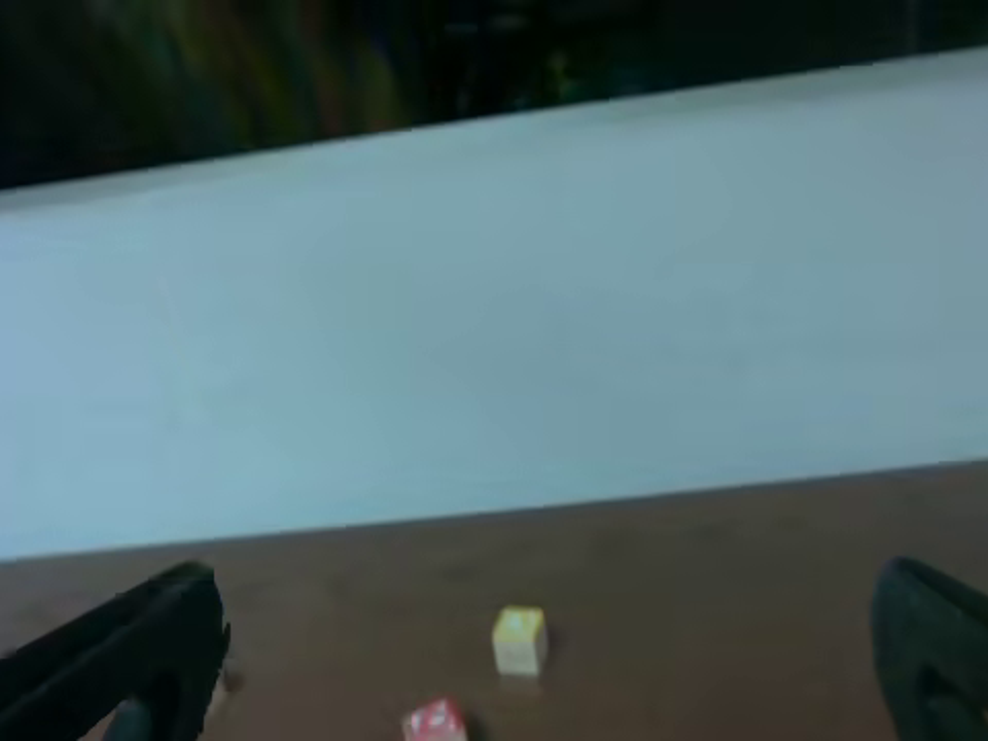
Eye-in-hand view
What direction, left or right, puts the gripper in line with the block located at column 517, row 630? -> left
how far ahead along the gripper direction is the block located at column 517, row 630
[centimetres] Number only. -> 26
